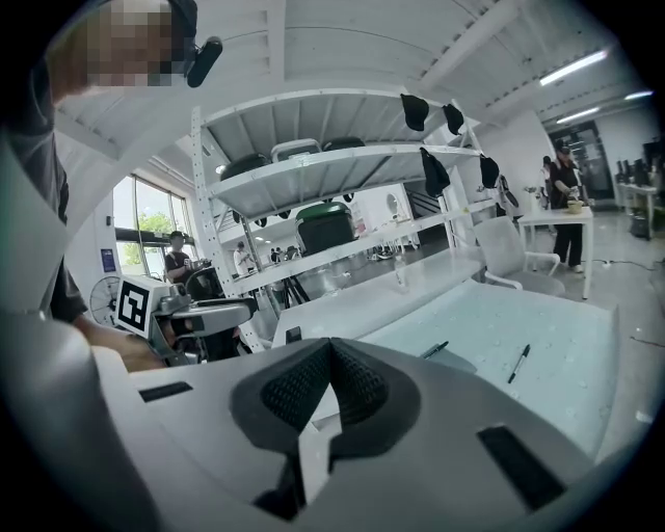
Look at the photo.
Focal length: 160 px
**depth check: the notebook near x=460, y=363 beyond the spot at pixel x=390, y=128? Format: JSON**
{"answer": false}

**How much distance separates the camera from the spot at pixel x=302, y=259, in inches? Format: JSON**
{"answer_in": 24.6}

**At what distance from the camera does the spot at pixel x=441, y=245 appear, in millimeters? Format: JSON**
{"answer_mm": 3272}

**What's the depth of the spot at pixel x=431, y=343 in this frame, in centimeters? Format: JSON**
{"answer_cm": 44.2}

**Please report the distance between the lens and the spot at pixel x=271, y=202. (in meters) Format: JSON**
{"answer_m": 0.967}

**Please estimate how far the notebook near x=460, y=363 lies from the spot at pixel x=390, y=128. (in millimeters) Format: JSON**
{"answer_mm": 1687}

